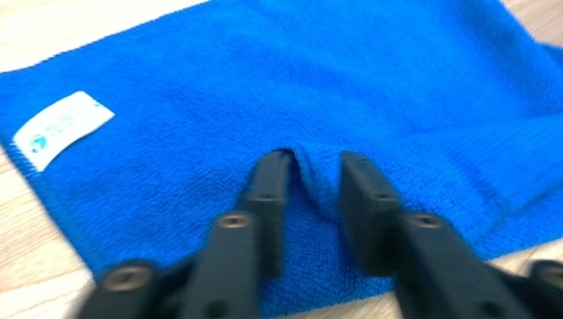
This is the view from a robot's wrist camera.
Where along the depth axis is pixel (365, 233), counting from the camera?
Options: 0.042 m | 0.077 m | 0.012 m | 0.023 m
0.077 m
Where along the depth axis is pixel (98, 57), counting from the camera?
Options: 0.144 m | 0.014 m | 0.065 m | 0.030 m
0.144 m
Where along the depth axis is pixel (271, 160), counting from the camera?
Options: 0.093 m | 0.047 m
0.093 m
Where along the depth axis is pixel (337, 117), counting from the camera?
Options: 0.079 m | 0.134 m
0.134 m
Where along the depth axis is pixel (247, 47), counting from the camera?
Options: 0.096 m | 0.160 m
0.160 m
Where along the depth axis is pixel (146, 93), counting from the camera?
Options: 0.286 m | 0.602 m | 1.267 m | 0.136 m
0.136 m
